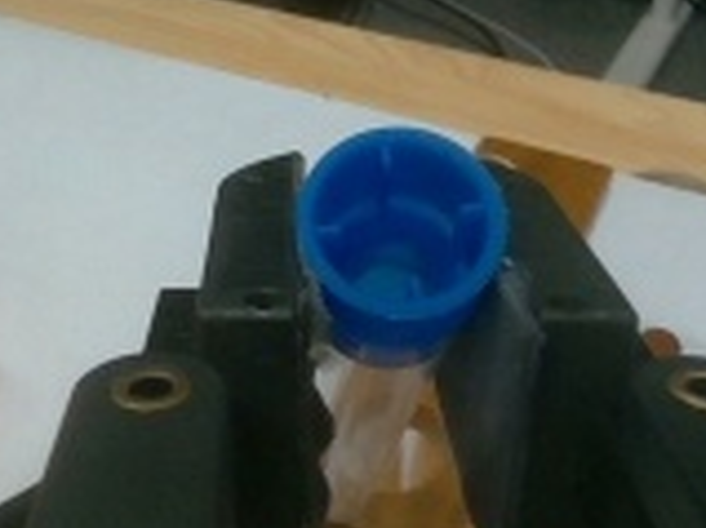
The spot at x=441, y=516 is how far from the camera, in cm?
Maybe 17 centimeters.
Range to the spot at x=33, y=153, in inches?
16 inches from the camera.
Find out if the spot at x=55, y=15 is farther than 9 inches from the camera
Yes
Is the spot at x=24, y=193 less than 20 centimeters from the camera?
No
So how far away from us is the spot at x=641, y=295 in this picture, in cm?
Depth: 34 centimeters.
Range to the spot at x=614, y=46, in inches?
Close to 66 inches.
